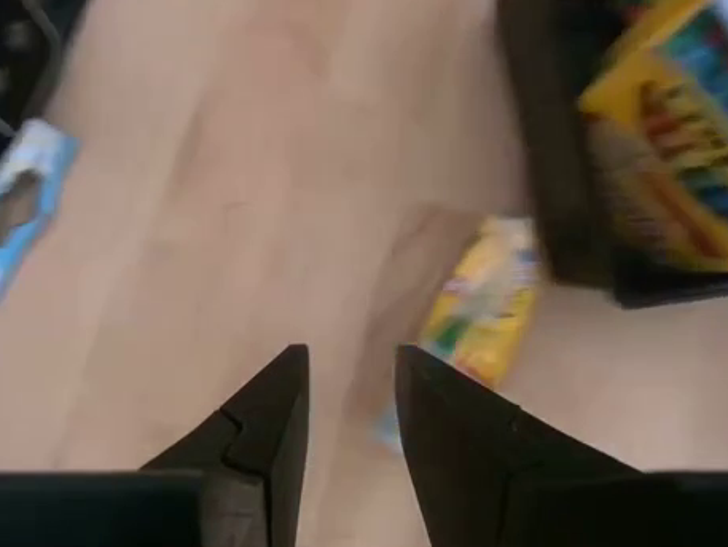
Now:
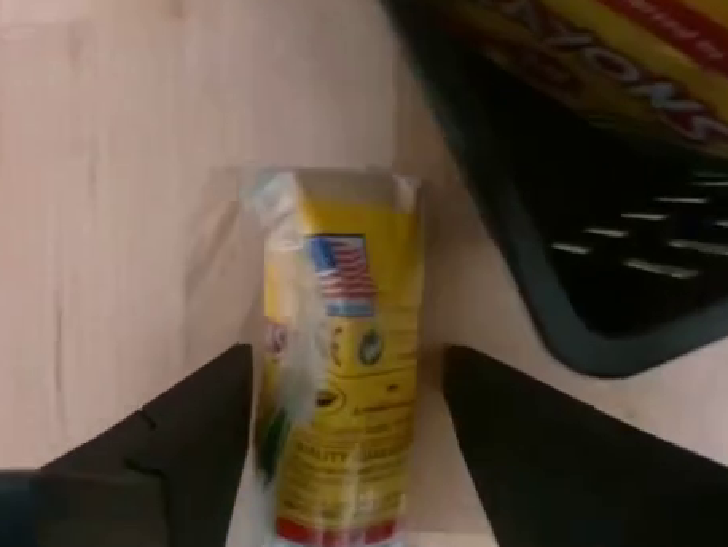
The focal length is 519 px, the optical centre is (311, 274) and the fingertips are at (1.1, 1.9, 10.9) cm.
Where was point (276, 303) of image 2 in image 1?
[469, 269]
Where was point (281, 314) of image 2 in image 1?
[471, 274]
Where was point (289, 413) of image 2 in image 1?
[467, 319]
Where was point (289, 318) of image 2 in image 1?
[478, 276]
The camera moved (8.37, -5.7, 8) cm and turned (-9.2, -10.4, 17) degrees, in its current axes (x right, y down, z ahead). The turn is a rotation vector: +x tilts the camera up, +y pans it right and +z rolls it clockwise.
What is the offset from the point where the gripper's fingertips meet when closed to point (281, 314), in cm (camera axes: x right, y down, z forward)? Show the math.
In image 1: (471, 274)
Lens distortion: small
With the camera's turn undone = (471, 274) rotated by (9.2, 10.4, -17) degrees = (564, 121)
Shift in x = 564 - 281 = 283 px
Pixels from centre = 564 - 311 = 253 px
Depth = (focal length × move right - pixels from centre × move ahead) / shift = (519 × 8.37 - 253 × 8) / 283 = (4344.03 - 2024) / 283 = 2320.03 / 283 = 8.2 cm
Right of the camera = (x - centre x) × depth / focal length = (281 - 311) × 8.2 / 519 = -0.5 cm
Down from the camera = (y - centre y) × depth / focal length = (314 - 274) × 8.2 / 519 = 0.6 cm
Offset = (right, down, depth) - fingertips = (-0.5, 0.6, 8.2) - (1.1, 1.9, 10.9) = (-1.6, -1.3, -2.7) cm
Between the fingers? no
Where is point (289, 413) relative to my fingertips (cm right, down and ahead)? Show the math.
In image 1: (467, 319)
Lens distortion: small
With the camera's turn undone = (467, 319) rotated by (9.2, 10.4, -17) degrees = (571, 170)
Shift in x = 571 - 289 = 282 px
Pixels from centre = 571 - 311 = 260 px
Depth = (focal length × move right - pixels from centre × move ahead) / shift = (519 × 8.37 - 260 × 8) / 282 = (4344.03 - 2080) / 282 = 2264.03 / 282 = 8.0 cm
Right of the camera = (x - centre x) × depth / focal length = (289 - 311) × 8.0 / 519 = -0.3 cm
Down from the camera = (y - centre y) × depth / focal length = (413 - 274) × 8.0 / 519 = 2.1 cm
Offset = (right, down, depth) - fingertips = (-0.3, 2.1, 8.0) - (1.1, 1.9, 10.9) = (-1.4, 0.2, -2.9) cm
Between the fingers? maybe
